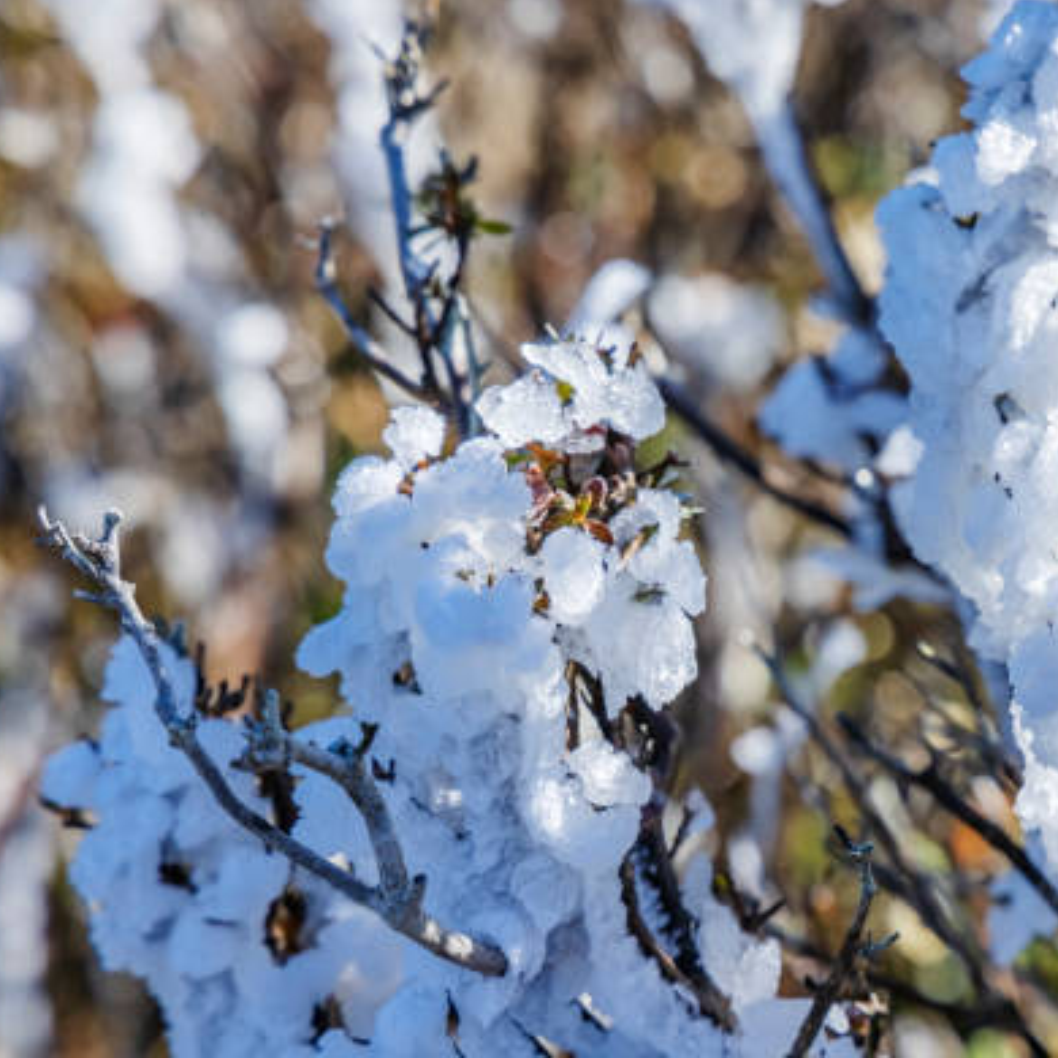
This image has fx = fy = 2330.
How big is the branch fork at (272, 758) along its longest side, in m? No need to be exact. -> It's about 0.10 metres long.
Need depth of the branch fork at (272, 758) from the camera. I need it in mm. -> 353 millimetres from the camera.
